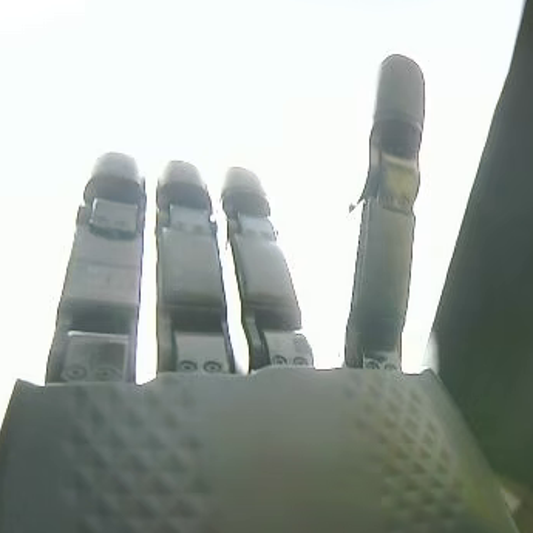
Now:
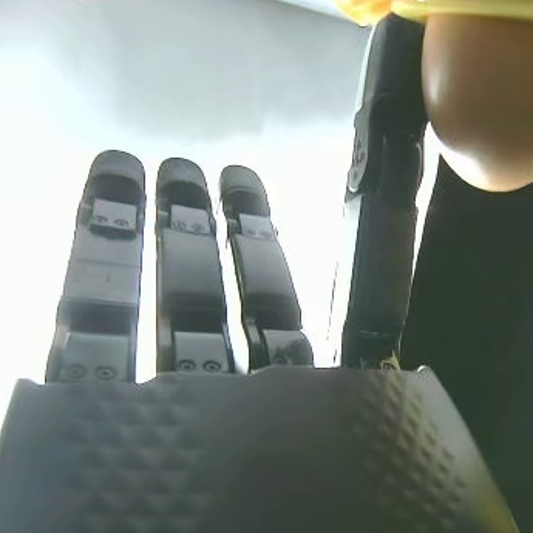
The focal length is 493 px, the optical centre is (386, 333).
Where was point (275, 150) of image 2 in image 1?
[357, 13]
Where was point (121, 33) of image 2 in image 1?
out of view
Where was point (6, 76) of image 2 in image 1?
out of view
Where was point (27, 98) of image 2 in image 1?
out of view
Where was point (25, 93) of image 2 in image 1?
out of view
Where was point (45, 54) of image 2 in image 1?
out of view
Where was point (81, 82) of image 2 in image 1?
out of view
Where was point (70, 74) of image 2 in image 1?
out of view
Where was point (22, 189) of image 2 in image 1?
[127, 13]
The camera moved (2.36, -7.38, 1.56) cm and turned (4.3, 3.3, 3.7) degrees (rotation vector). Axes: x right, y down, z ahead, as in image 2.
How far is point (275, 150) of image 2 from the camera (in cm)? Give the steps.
Same point in image 1: (357, 13)
Lens distortion: too large to triangulate
Depth by eye ≈ 35.3 cm
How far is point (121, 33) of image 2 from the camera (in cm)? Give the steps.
Same point in image 1: out of view, so can't triangulate
Depth by eye ≈ 26.4 cm
